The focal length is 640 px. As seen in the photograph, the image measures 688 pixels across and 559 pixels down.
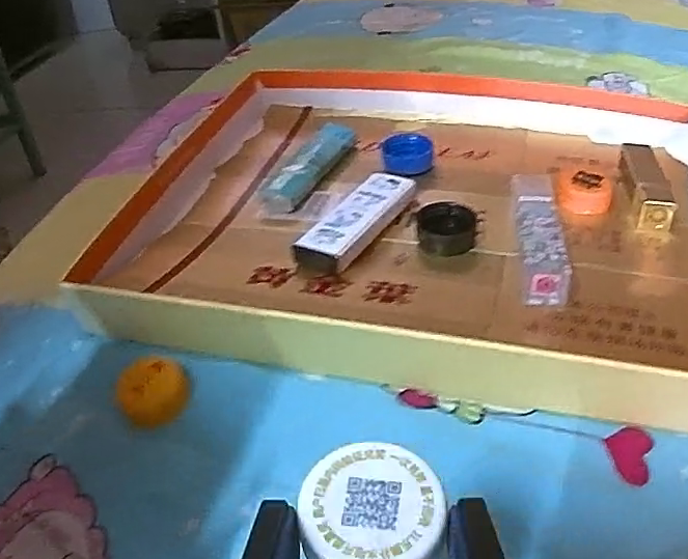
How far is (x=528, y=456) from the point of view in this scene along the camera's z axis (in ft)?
0.707

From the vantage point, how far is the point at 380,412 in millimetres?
239

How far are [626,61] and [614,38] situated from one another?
0.196 ft

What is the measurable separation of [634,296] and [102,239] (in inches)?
9.96

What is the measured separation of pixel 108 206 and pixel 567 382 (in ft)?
0.974

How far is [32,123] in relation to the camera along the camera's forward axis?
1.925 metres

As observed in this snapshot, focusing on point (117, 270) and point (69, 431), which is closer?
point (69, 431)

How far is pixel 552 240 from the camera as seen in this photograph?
266mm

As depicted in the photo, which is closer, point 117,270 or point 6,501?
point 6,501

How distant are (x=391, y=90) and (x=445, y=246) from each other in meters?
0.157

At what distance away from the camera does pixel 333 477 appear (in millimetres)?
119

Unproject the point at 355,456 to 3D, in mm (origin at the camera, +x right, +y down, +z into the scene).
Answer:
(2, 35, 122)

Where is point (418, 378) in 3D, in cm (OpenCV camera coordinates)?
(2.8, 3.7, 23.8)

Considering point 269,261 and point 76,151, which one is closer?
point 269,261

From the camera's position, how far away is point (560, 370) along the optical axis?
21.1 centimetres

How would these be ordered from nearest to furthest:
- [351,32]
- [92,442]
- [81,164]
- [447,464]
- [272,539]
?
1. [272,539]
2. [447,464]
3. [92,442]
4. [351,32]
5. [81,164]

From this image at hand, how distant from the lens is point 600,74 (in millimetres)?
459

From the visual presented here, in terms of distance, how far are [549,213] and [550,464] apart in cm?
12.2

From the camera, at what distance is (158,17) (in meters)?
1.977

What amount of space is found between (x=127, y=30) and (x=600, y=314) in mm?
2278

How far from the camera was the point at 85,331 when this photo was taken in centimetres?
29.2

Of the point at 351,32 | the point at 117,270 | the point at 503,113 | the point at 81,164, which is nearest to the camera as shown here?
the point at 117,270

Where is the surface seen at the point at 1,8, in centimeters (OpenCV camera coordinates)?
(-147.1, -120.3, 228.5)
